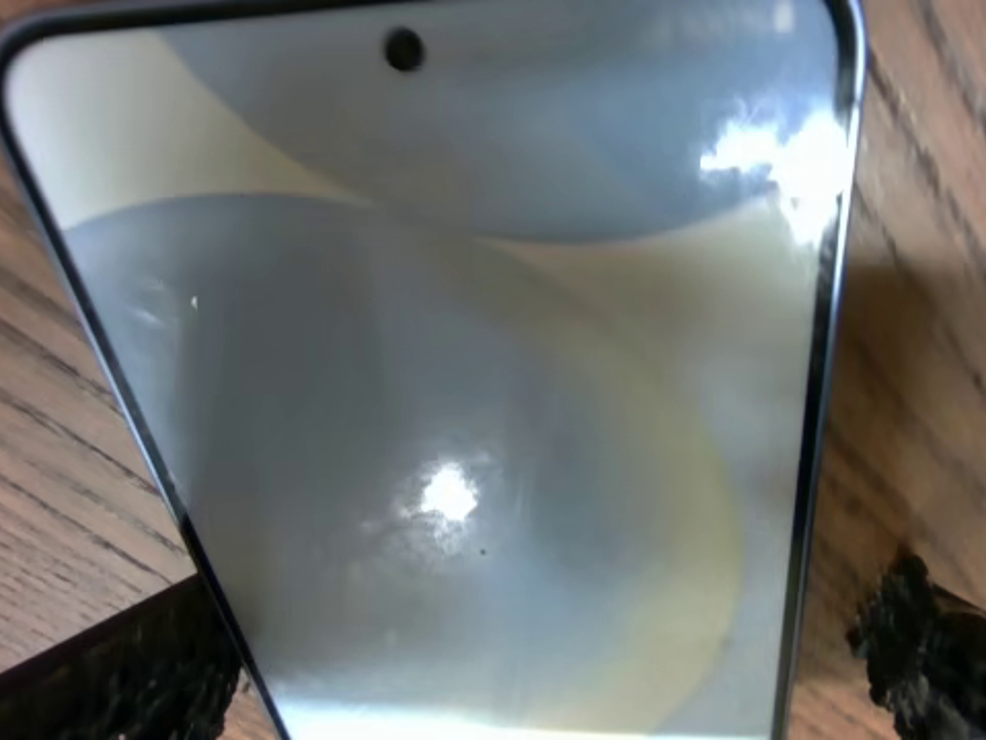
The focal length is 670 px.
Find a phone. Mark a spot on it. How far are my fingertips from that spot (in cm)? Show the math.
Where the fingertips would meet: pixel (564, 607), depth ≈ 9.5 cm
Phone: pixel (442, 227), depth ≈ 6.7 cm
Forward = object depth - fingertip depth = 6.7 - 9.5 = -2.8 cm
Right of the fingertips ≈ -1.2 cm
Down from the fingertips ≈ -4.8 cm
Straight-line distance = √(forward² + right² + down²) = √((-2.8)² + (-1.2)² + (-4.8)²) = 5.7 cm
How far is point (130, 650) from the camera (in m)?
0.073
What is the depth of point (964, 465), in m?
0.085
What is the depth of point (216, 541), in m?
0.086
